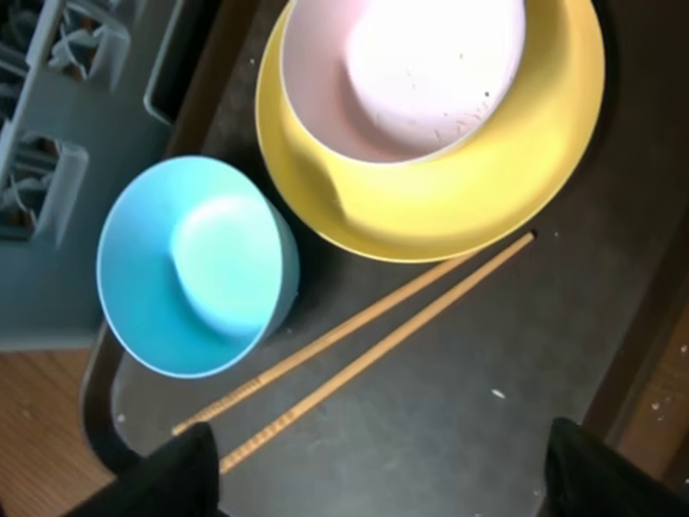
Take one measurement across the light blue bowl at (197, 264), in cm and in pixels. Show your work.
Real span ≈ 11.4 cm
Opposite edges: (115, 334), (264, 200)
Apparent span = √((264 − 115)² + (334 − 200)²) = 200 px
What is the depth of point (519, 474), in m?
0.264
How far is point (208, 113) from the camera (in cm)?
32.3
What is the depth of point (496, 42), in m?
0.266
